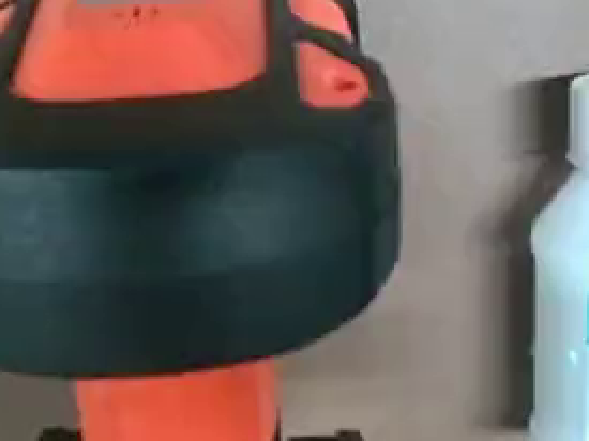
camera to the surface at (78,294) distance pls
Roughly is fine. Approx. 8 cm.
What's the range from the camera to the surface at (56,412)? Roughly is fine. Approx. 24 cm.
Depth reading at the surface at (530,20)? Roughly is fine. Approx. 21 cm.
Estimate how far from the lens the surface at (213,187) is. Roughly is fine. Approx. 8 cm.
What's the length of the vector from the surface at (213,187) to the surface at (395,80)? Roughly is fine. Approx. 14 cm.
Which is nearer to the camera, would you say: the surface at (228,437) or the surface at (395,80)? The surface at (228,437).
